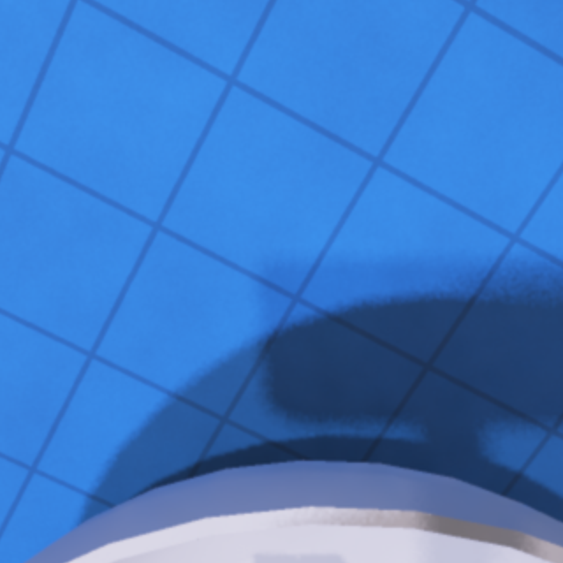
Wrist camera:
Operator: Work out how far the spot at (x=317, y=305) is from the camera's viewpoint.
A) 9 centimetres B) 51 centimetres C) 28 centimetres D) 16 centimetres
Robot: D) 16 centimetres
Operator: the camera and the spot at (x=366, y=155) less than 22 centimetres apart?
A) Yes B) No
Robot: A) Yes
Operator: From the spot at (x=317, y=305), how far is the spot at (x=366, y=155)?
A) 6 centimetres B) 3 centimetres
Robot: B) 3 centimetres
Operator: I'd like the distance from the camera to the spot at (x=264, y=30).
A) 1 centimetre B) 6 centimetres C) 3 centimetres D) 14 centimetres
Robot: D) 14 centimetres
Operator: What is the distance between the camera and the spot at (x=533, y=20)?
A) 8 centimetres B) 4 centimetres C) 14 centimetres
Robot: C) 14 centimetres
